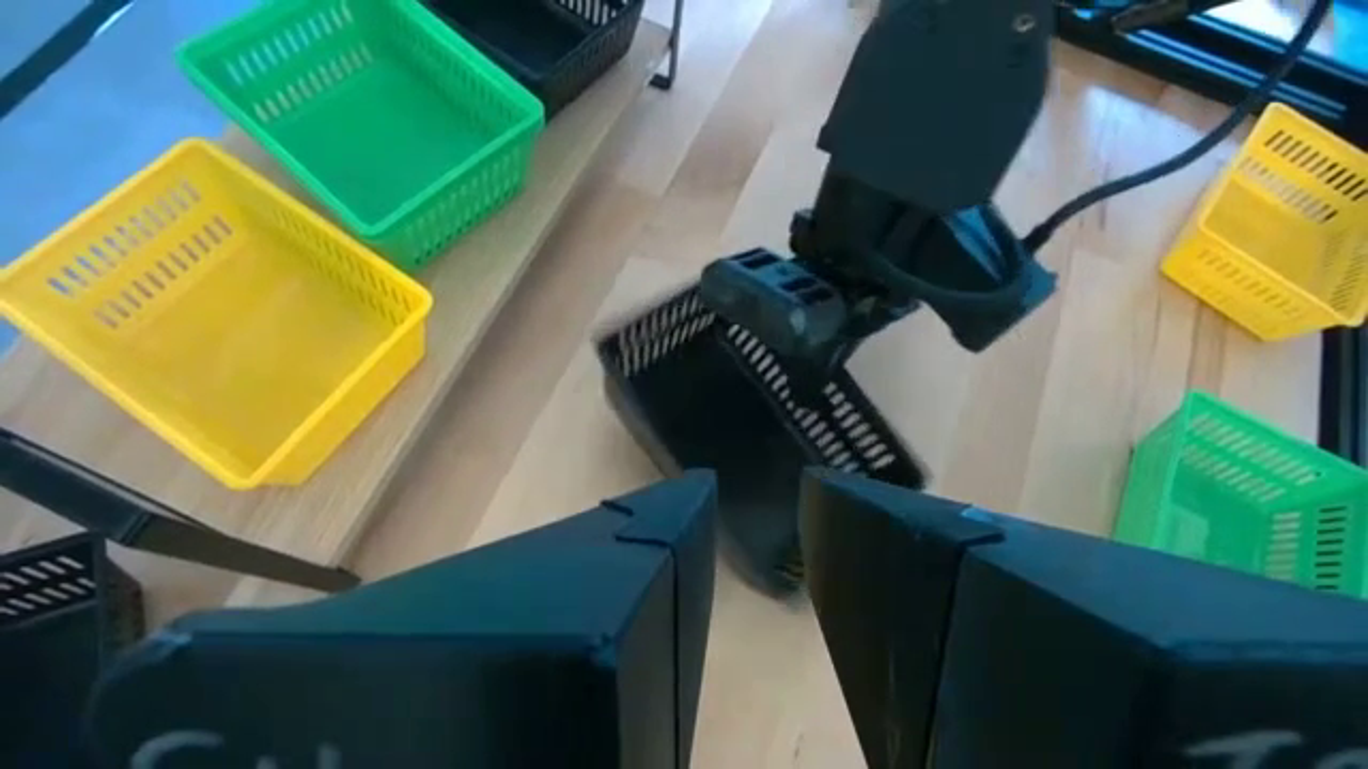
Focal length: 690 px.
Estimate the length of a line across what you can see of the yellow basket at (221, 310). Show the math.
Physical span ≈ 15.6 cm
Opposite edges: (90, 209), (363, 416)
Apparent span = sqrt((363 - 90)^2 + (416 - 209)^2) = 343 px
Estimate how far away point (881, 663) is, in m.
0.069
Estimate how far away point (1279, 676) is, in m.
0.035
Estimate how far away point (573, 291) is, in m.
0.444
